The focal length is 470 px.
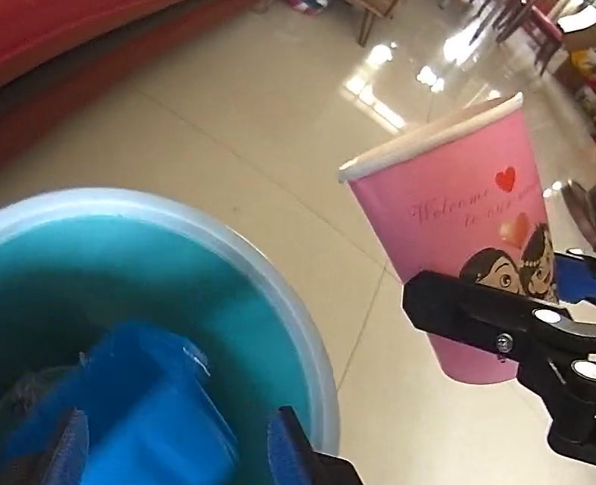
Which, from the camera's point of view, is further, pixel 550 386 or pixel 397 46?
pixel 397 46

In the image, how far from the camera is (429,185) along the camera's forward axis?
0.422ft

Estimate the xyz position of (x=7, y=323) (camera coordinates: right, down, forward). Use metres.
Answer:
(-0.186, 0.049, 0.254)

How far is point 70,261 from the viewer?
0.261 m

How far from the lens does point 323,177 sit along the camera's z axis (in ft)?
3.522

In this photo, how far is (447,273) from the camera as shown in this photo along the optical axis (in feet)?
0.451

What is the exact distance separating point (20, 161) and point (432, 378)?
894mm

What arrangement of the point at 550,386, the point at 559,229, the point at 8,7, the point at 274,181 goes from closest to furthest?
the point at 550,386 → the point at 8,7 → the point at 274,181 → the point at 559,229

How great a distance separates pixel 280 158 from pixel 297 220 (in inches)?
6.72

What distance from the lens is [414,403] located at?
2.822 feet

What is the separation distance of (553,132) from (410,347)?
2.520 metres

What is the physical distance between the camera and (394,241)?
0.140m

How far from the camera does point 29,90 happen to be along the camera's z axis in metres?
0.474

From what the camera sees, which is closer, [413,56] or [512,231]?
[512,231]

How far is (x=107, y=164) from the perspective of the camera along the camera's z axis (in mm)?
780

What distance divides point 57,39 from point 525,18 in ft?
12.833

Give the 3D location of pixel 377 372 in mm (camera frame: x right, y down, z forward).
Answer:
(157, 237, 850)

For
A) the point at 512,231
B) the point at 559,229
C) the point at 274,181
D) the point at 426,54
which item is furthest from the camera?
the point at 426,54

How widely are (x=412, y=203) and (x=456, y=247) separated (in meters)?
0.018

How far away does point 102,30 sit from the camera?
0.527 m

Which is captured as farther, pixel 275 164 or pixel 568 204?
pixel 568 204

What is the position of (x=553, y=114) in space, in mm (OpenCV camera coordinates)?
(1955, -983, 3022)

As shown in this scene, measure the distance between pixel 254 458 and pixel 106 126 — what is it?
0.739m
